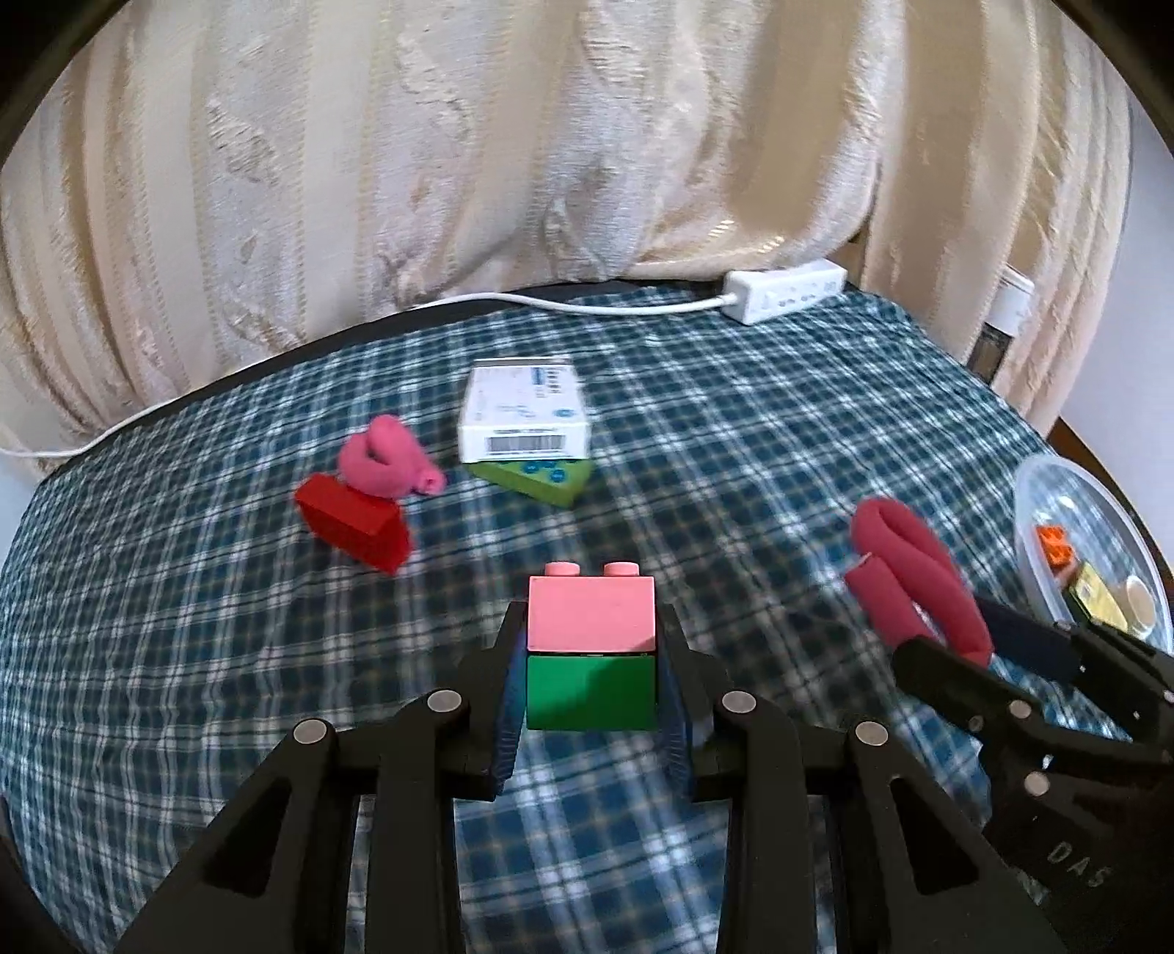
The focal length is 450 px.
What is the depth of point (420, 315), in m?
0.387
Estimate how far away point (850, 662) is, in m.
0.165
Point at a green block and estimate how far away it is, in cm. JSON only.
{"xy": [577, 693], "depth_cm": 10.1}
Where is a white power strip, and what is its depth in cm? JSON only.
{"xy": [764, 296], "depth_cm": 35.9}
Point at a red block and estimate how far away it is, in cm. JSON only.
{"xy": [368, 528], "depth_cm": 18.1}
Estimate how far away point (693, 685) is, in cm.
8.0
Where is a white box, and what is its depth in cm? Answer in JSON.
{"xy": [523, 409], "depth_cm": 22.6}
